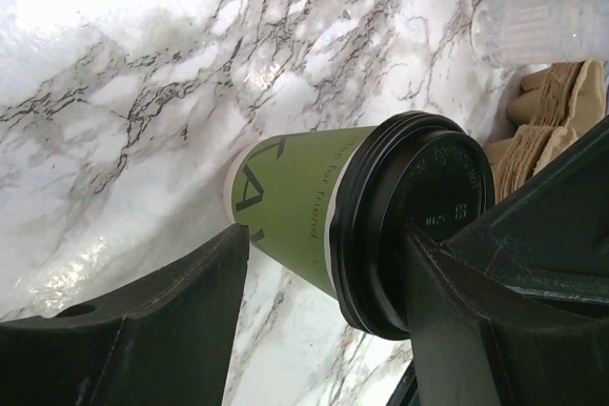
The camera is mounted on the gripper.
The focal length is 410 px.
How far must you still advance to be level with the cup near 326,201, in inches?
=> That'd be 0.3 inches.
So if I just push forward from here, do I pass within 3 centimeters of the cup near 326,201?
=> yes
